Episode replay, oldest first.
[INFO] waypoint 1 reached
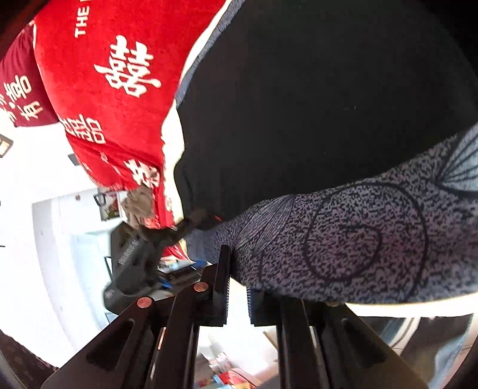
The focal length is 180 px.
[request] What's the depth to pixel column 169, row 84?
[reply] From the lens, pixel column 169, row 84 is about 16.1 inches away.
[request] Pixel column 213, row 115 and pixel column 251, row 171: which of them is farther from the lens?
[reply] In terms of distance to the camera, between pixel column 213, row 115 and pixel column 251, row 171 the larger belongs to pixel column 213, row 115.
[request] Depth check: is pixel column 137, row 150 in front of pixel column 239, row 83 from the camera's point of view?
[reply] no
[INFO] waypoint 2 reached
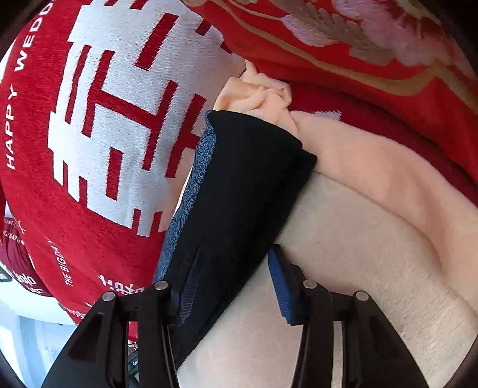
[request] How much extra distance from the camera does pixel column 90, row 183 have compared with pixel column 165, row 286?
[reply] The depth of pixel column 90, row 183 exceeds that of pixel column 165, row 286 by 5.8 inches.
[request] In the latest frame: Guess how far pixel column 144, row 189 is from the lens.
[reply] Pixel column 144, row 189 sits 10.3 inches from the camera.
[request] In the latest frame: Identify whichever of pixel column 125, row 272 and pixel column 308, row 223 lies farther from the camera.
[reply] Checking pixel column 125, row 272 against pixel column 308, row 223, the farther from the camera turns out to be pixel column 125, row 272.
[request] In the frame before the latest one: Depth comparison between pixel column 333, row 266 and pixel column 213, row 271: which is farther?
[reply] In terms of distance to the camera, between pixel column 333, row 266 and pixel column 213, row 271 the larger belongs to pixel column 213, row 271.
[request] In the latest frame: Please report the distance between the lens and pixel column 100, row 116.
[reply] Pixel column 100, row 116 is at a depth of 7.1 inches.
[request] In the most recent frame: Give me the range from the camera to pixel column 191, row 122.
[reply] The camera sees pixel column 191, row 122 at a depth of 9.2 inches.
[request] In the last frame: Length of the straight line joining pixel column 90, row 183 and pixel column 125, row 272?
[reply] Taking depth into account, pixel column 90, row 183 and pixel column 125, row 272 are 9.0 inches apart.
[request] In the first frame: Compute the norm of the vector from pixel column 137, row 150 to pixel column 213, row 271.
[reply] A string stretched from pixel column 137, row 150 to pixel column 213, row 271 would measure 34.0 inches.
